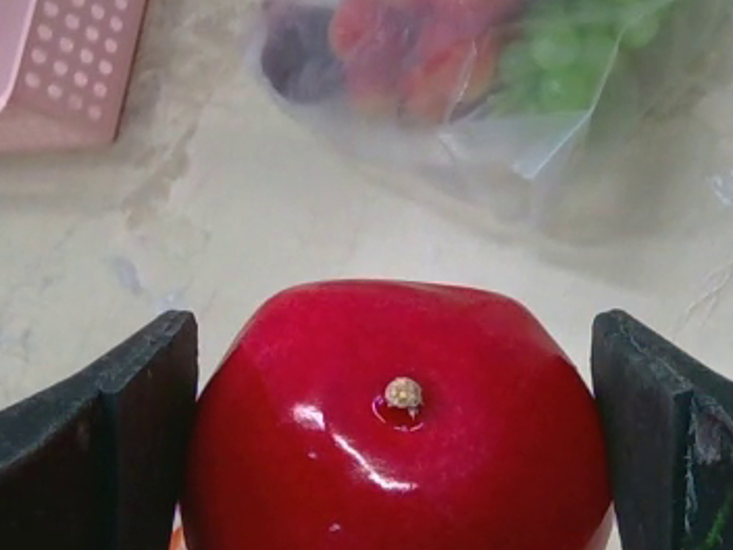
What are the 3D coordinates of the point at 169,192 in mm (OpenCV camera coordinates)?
(-116, -49, 487)

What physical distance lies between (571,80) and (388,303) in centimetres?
20.2

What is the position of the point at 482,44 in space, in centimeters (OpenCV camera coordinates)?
(4.6, -9.1, 31.7)

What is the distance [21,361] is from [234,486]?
0.450 m

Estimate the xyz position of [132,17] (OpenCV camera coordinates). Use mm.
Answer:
(-151, -166, 526)

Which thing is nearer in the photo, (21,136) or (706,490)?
(706,490)

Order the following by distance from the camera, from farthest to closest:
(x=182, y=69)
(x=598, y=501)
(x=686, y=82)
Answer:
(x=182, y=69) > (x=686, y=82) > (x=598, y=501)

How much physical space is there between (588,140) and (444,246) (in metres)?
0.081

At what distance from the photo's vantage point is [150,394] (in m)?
0.119

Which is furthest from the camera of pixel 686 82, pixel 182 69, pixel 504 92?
pixel 182 69

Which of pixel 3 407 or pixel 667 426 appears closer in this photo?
pixel 667 426

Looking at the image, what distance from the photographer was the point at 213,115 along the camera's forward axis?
482 mm

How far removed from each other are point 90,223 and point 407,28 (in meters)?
0.274

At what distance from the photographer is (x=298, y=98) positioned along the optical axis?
0.404 meters

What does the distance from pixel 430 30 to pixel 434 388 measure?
236 millimetres

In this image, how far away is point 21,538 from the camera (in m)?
0.081

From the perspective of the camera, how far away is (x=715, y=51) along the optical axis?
1.094ft

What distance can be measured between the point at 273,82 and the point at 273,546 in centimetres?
32.0

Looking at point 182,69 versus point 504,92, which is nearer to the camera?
point 504,92

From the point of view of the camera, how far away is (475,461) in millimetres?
112

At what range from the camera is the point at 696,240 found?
32.1 cm

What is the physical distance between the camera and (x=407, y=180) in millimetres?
400

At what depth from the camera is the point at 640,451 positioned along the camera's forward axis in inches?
4.67
